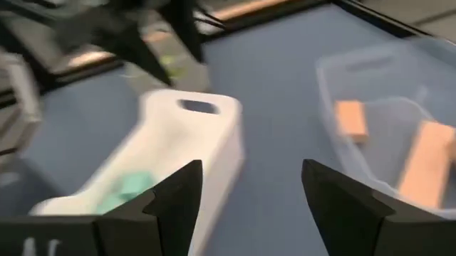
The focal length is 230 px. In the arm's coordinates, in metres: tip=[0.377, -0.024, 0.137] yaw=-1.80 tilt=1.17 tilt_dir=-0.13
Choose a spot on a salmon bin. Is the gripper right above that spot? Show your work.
Salmon bin: at (371, 78)
Where the gripper would land: below the picture
Error right in the picture ≈ 0.152 m
Error up in the picture ≈ 0.190 m
Picture right, in the arm's axes = (cos(yaw), sin(yaw)) = (cos(-1.80), sin(-1.80)) = (-0.227, -0.974)
Picture up, in the arm's axes = (-sin(yaw), cos(yaw)) = (0.974, -0.227)
Move = error right × picture right + error up × picture up = 0.152 × (-0.227, -0.974) + 0.190 × (0.974, -0.227) = (0.151, -0.191) m
Target = tip + move = (0.377, -0.024) + (0.151, -0.191) = (0.528, -0.215) m
Length of the move = √(0.151² + (-0.191)²) = 0.243 m
Lined up (within 0.02 m)? 0.243 ≥ 0.02, so no
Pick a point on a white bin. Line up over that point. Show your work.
White bin: at (206, 135)
Where the gripper would land: below the picture
Error right in the picture ≈ -0.073 m
Error up in the picture ≈ 0.158 m
Picture right, in the arm's axes = (cos(yaw), sin(yaw)) = (cos(-1.80), sin(-1.80)) = (-0.227, -0.974)
Picture up, in the arm's axes = (-sin(yaw), cos(yaw)) = (0.974, -0.227)
Move = error right × picture right + error up × picture up = -0.073 × (-0.227, -0.974) + 0.158 × (0.974, -0.227) = (0.170, 0.035) m
Target = tip + move = (0.377, -0.024) + (0.170, 0.035) = (0.547, 0.011) m
Length of the move = √(0.170² + 0.035²) = 0.174 m
Lined up already (within 0.02 m)? 0.174 ≥ 0.02, so no
